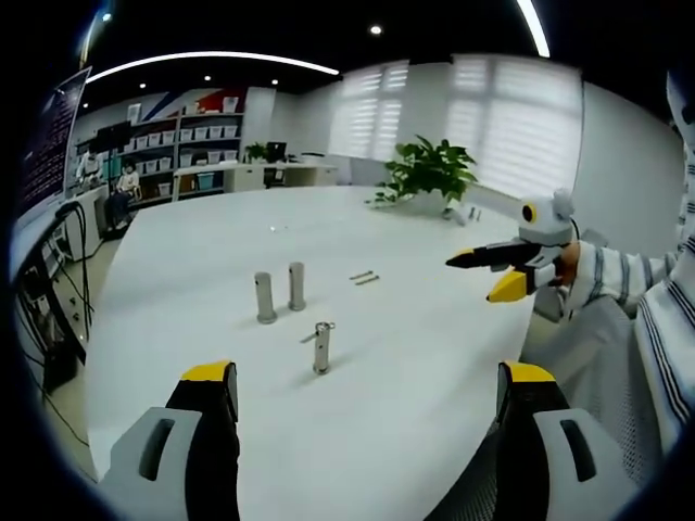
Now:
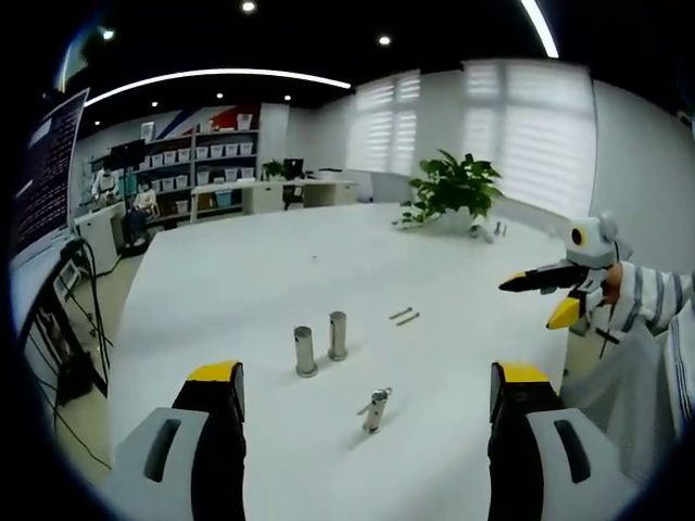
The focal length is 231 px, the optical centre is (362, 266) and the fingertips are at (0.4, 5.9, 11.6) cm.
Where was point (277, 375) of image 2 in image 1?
[238, 321]
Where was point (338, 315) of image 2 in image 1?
[296, 265]
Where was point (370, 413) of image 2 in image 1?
[316, 347]
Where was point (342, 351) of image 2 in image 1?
[301, 301]
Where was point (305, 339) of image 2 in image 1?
[264, 284]
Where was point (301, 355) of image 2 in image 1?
[261, 301]
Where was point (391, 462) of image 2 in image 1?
[338, 402]
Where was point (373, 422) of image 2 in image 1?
[321, 361]
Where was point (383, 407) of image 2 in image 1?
[328, 340]
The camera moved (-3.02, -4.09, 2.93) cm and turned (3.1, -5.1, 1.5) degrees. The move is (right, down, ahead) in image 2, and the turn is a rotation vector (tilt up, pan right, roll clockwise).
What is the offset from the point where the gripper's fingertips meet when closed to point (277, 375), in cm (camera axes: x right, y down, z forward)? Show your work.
Match in image 1: (238, 321)
Lens distortion: too large to triangulate
Depth by eye ≈ 24.1 cm
Right of the camera ≈ -10.2 cm
Down from the camera ≈ 13.0 cm
Offset = (right, down, depth) - fingertips = (-10.2, 13.0, 24.1) - (0.4, 5.9, 11.6) = (-10.6, 7.1, 12.5) cm
Would the fingertips close on that exact spot? no
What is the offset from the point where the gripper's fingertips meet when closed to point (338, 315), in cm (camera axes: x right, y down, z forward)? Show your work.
Match in image 1: (296, 265)
Lens distortion: small
Corrected for the turn = (296, 265) rotated by (-3.1, 5.1, -1.5) degrees = (318, 279)
Shift in y = 279 - 315 = -36 px
Pixels from centre = 279 - 266 = 13 px
Depth = (focal length * move down - pixels from centre * move ahead) / shift = (231 * (-4.09) - 13 * 2.93) / (-36) = (-944.79 - 38.09) / (-36) = -982.88 / (-36) = 27.3 cm
Right of the camera ≈ -3.0 cm
Down from the camera ≈ 5.9 cm
Offset = (right, down, depth) - fingertips = (-3.0, 5.9, 27.3) - (0.4, 5.9, 11.6) = (-3.4, 0.0, 15.7) cm
Would the fingertips close on that exact spot? no
